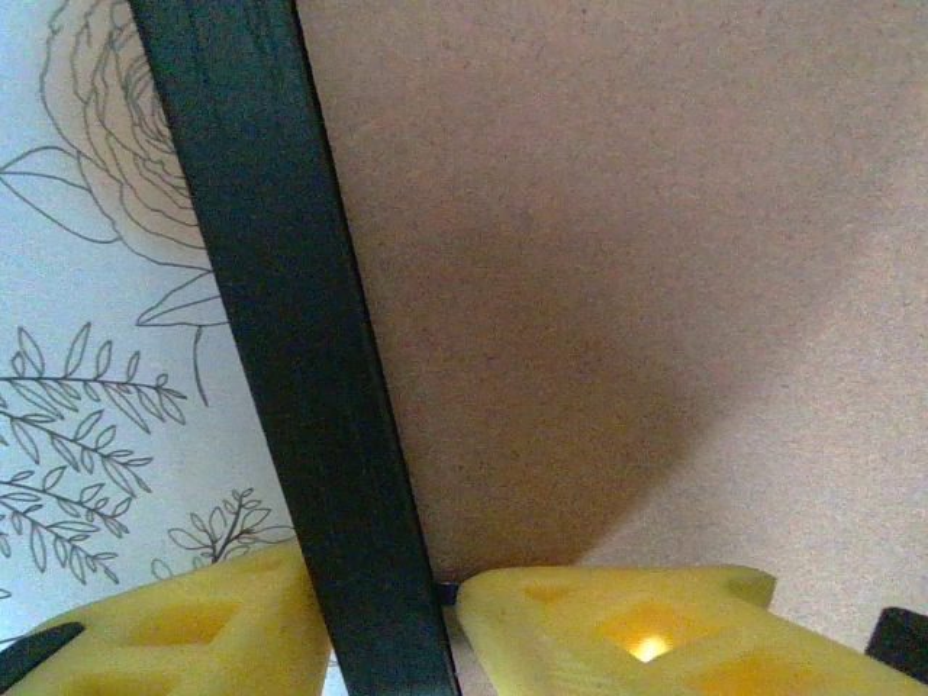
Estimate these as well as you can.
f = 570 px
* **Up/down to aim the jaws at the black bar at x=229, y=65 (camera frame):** Up
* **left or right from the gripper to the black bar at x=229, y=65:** Left
